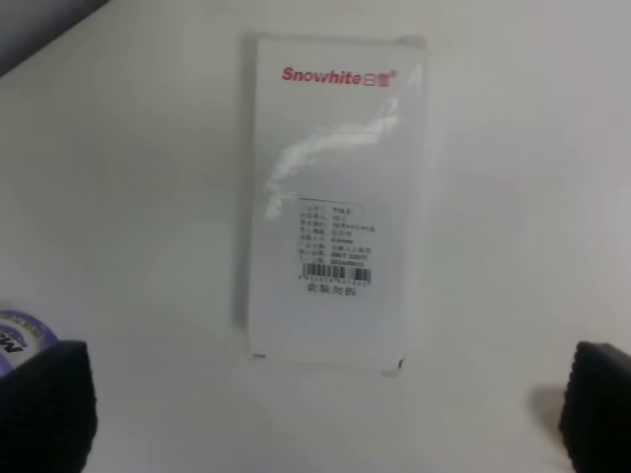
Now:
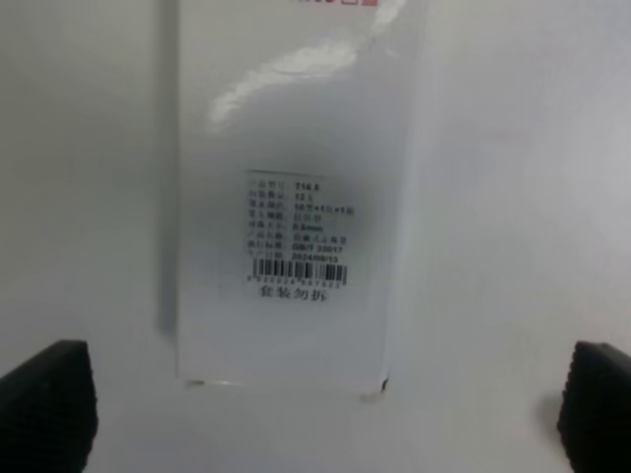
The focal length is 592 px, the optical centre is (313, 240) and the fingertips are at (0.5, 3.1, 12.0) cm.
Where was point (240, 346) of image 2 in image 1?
[292, 328]
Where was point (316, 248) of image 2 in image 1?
[348, 256]
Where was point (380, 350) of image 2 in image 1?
[395, 334]
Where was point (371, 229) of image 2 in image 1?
[388, 242]
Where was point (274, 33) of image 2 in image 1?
[321, 105]
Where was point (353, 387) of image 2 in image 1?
[375, 363]
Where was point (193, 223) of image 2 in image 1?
[261, 235]
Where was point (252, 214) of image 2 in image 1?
[302, 230]
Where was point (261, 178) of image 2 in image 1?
[309, 204]
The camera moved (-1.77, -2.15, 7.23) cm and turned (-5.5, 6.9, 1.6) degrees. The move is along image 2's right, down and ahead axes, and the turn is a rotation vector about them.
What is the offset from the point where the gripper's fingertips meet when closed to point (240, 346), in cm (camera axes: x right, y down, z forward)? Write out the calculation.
Same point in image 1: (292, 328)
Lens distortion: small
Corrected for the turn = (292, 328) rotated by (5.5, -6.9, -1.6) degrees = (222, 273)
Parallax in y = 273 - 346 = -73 px
Pixels from centre = 273 - 240 = 33 px
Depth = (focal length · move down - pixels from centre · move ahead) / parallax = (592 · (-2.15) - 33 · 7.23) / (-73) = (-1272.8 - 238.59) / (-73) = -1511.39 / (-73) = 20.7 cm
Right of the camera = (x - centre x) · depth / focal length = (240 - 313) · 20.7 / 592 = -2.6 cm
Down from the camera = (y - centre y) · depth / focal length = (346 - 240) · 20.7 / 592 = 3.7 cm
Offset = (right, down, depth) - fingertips = (-2.6, 3.7, 20.7) - (0.5, 3.1, 12.0) = (-3.1, 0.6, 8.7) cm
Between the fingers? no
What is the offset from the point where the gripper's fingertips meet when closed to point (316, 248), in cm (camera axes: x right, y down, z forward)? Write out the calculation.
Same point in image 1: (348, 256)
Lens distortion: small
Corrected for the turn = (348, 256) rotated by (5.5, -6.9, -1.6) degrees = (276, 199)
Parallax in y = 199 - 248 = -49 px
Pixels from centre = 199 - 240 = -41 px
Depth = (focal length · move down - pixels from centre · move ahead) / parallax = (592 · (-2.15) - (-41) · 7.23) / (-49) = (-1272.8 - (-296.43)) / (-49) = -976.37 / (-49) = 19.9 cm
Right of the camera = (x - centre x) · depth / focal length = (316 - 313) · 19.9 / 592 = 0.1 cm
Down from the camera = (y - centre y) · depth / focal length = (248 - 240) · 19.9 / 592 = 0.3 cm
Offset = (right, down, depth) - fingertips = (0.1, 0.3, 19.9) - (0.5, 3.1, 12.0) = (-0.4, -2.8, 7.9) cm
Between the fingers? no
